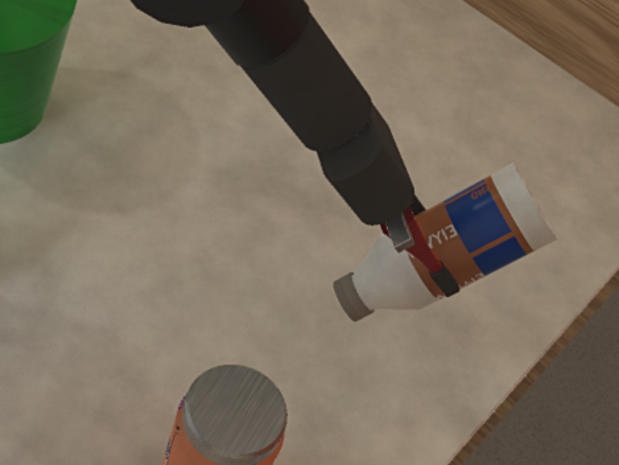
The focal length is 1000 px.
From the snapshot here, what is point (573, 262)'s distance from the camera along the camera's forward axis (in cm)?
83.6

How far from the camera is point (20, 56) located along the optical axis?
0.681m

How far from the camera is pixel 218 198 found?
2.587ft

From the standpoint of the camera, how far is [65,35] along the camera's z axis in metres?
0.715

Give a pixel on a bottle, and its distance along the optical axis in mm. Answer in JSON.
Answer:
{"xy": [457, 241], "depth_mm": 615}

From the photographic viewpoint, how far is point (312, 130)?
53.3 cm

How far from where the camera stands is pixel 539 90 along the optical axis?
95.6 cm

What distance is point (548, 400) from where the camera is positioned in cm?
183.8

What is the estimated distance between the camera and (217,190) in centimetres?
79.3
